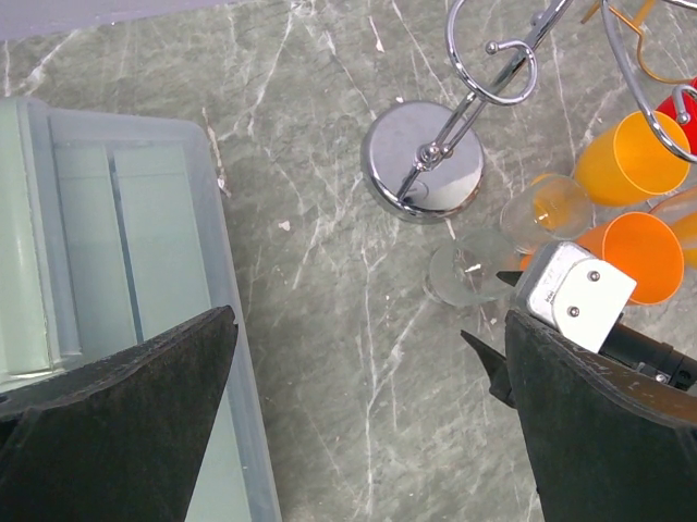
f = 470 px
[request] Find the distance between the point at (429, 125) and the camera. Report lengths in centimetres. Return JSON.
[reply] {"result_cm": 54.4}
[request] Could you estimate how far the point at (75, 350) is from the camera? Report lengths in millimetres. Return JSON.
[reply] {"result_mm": 270}
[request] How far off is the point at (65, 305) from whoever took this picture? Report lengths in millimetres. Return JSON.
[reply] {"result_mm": 276}
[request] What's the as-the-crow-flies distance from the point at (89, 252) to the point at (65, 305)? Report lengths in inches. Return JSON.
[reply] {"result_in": 1.6}
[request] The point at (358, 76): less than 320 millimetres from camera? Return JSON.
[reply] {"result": false}
